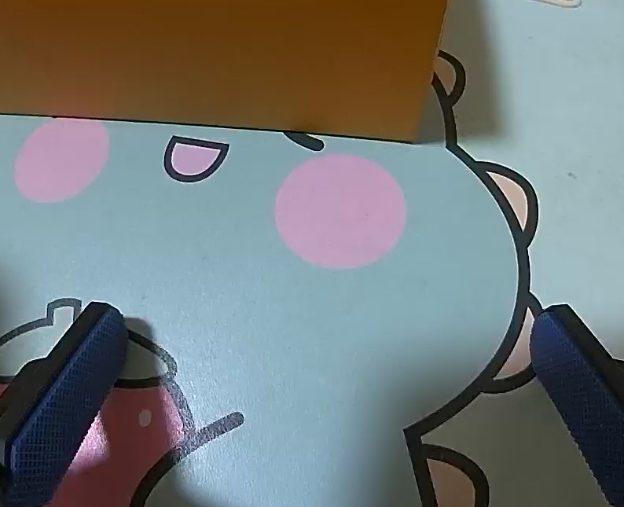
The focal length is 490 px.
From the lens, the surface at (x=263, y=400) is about 11 centimetres away.
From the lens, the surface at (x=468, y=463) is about 11 centimetres away.
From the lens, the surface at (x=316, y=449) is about 11 centimetres away.
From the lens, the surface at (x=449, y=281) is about 13 centimetres away.
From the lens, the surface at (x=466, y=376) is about 12 centimetres away.
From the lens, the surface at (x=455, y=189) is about 14 centimetres away.
